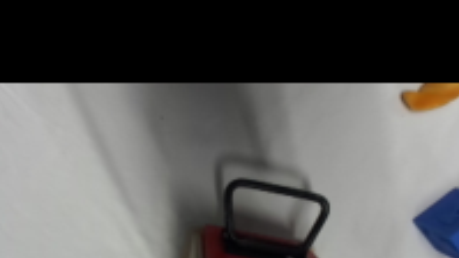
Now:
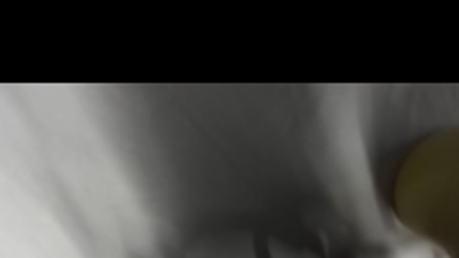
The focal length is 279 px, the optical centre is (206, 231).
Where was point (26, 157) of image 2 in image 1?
out of view
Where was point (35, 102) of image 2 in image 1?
out of view
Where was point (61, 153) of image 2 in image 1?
out of view
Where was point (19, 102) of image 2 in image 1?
out of view
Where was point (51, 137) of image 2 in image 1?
out of view
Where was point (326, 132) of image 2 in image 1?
out of view
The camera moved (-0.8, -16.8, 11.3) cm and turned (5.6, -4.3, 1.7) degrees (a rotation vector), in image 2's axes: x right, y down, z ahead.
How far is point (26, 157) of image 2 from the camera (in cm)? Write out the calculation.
In image 1: out of view, so can't triangulate
Depth by eye ~ 14.9 cm
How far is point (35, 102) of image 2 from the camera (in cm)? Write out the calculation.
In image 1: out of view, so can't triangulate
Depth by eye ~ 14.1 cm
